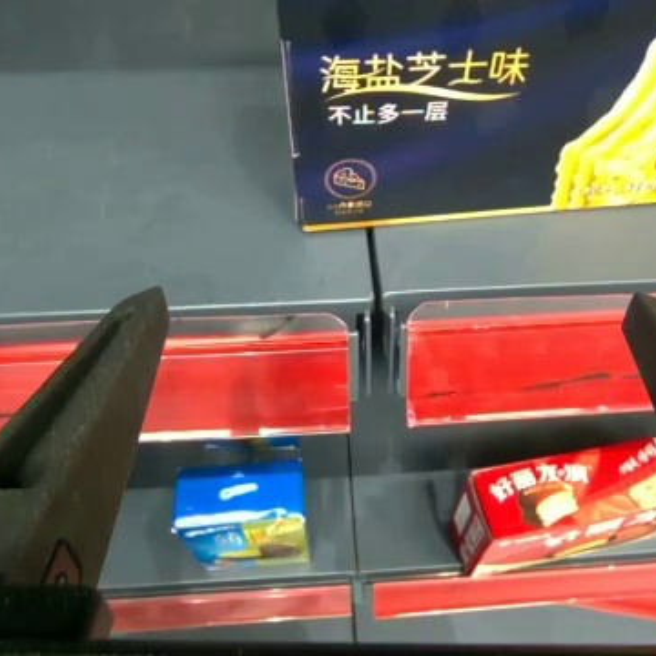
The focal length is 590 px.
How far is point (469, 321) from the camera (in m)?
0.189
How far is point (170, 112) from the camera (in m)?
0.252
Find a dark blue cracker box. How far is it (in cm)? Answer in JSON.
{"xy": [241, 527], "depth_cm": 43.7}
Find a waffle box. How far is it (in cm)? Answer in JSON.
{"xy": [492, 108], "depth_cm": 17.6}
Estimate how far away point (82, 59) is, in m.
0.274
